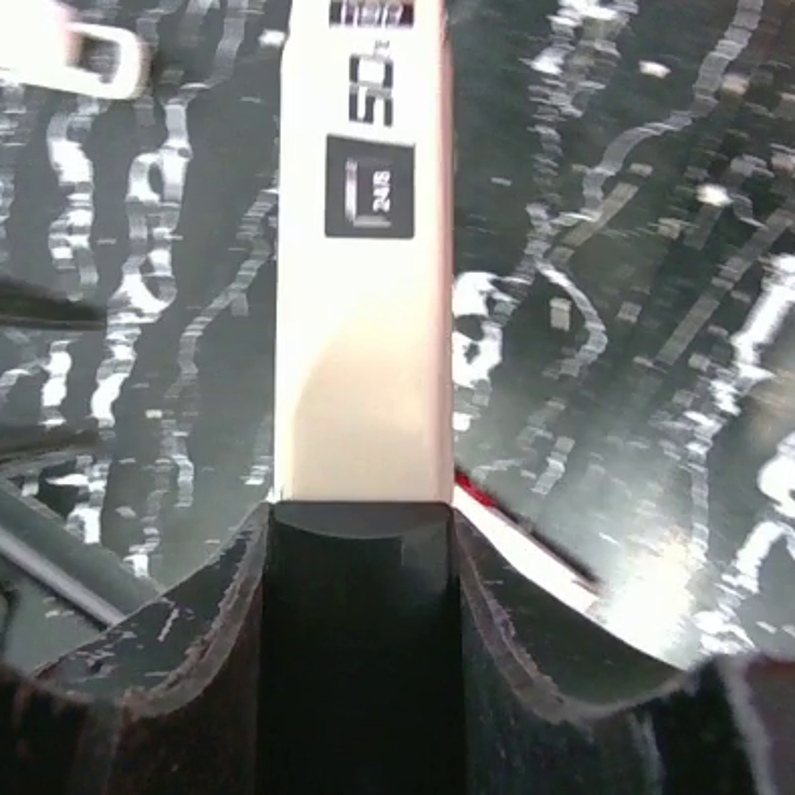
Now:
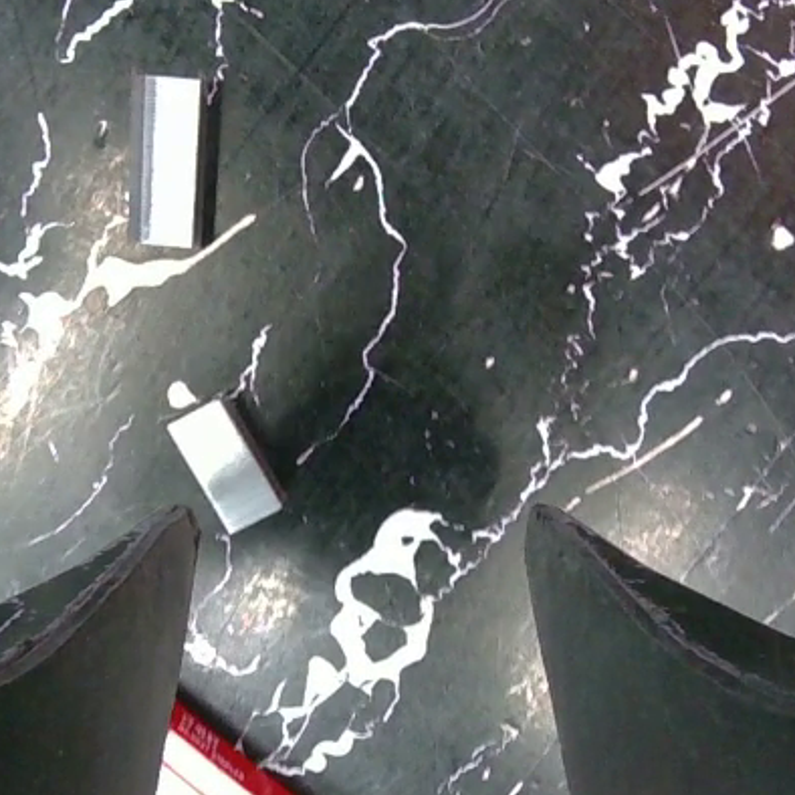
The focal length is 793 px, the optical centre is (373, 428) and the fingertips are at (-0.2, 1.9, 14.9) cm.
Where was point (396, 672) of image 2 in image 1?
[486, 373]
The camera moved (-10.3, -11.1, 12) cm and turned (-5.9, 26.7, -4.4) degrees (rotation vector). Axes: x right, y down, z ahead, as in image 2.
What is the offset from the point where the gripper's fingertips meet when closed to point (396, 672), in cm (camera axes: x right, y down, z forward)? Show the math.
In image 1: (486, 373)
Lens distortion: small
Corrected for the turn = (486, 373) rotated by (5.9, -26.7, 4.4) degrees = (113, 279)
Disparity in y = 279 − 672 = -393 px
Pixels from centre = 279 − 428 = -149 px
Depth = (focal length × move down − pixels from centre × move ahead) ÷ disparity = (793 × (-11.1) − (-149) × 12) ÷ (-393) = (-8802.3 − (-1788)) ÷ (-393) = -7014.3 ÷ (-393) = 17.8 cm
Right of the camera = (x − centre x) × depth ÷ focal length = (396 − 373) × 17.8 ÷ 793 = 0.5 cm
Down from the camera = (y − centre y) × depth ÷ focal length = (672 − 428) × 17.8 ÷ 793 = 5.5 cm
From the fingertips = (right, down, depth) − fingertips = (0.5, 5.5, 17.8) − (-0.2, 1.9, 14.9) = (0.7, 3.6, 2.9) cm
Would closing now pinch that exact spot? no
